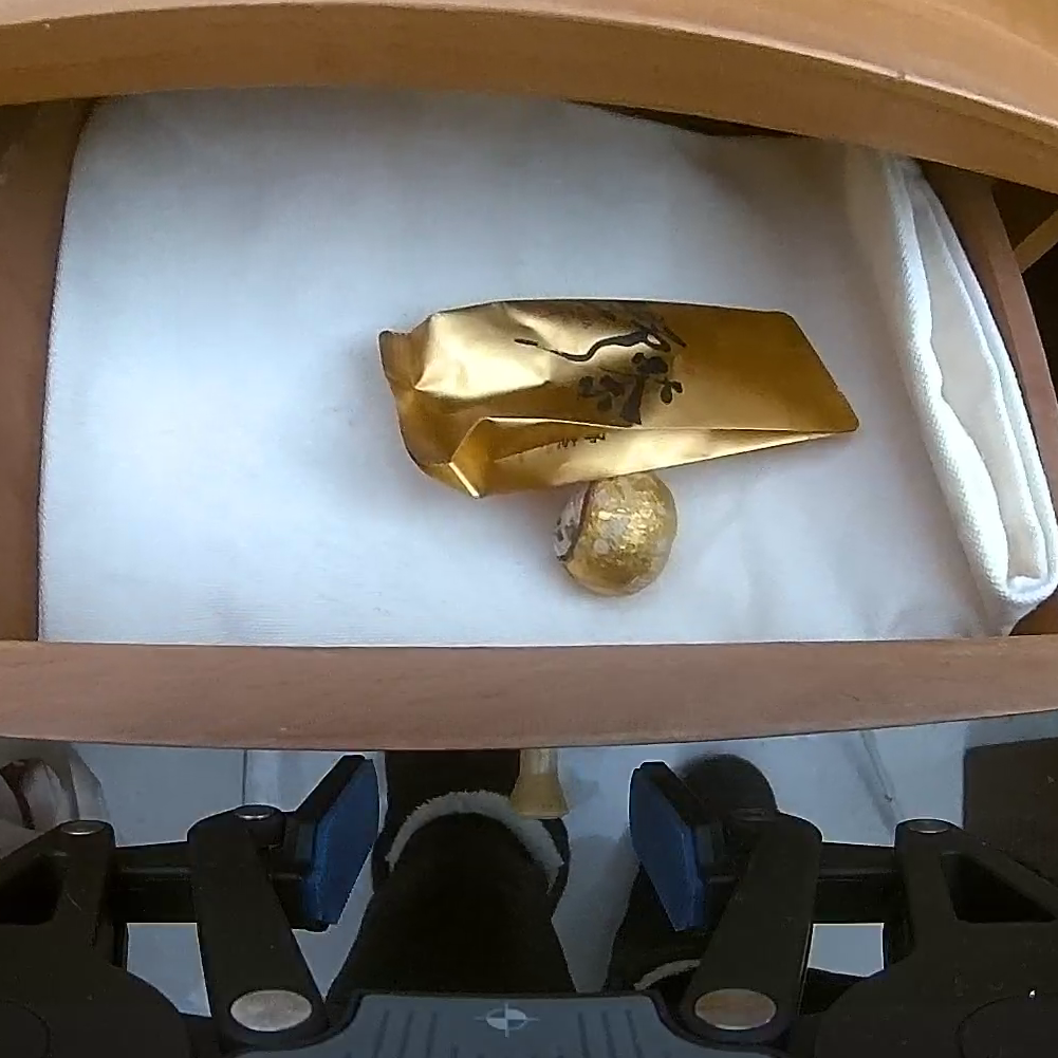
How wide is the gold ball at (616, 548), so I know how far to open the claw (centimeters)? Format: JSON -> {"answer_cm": 3.4}
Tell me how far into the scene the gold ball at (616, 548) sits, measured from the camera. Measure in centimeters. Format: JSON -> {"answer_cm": 21.5}
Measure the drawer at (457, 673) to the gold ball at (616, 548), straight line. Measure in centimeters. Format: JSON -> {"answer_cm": 11.4}
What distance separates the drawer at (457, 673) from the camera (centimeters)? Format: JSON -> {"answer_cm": 11.0}
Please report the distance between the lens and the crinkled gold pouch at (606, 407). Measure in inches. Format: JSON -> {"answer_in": 8.1}
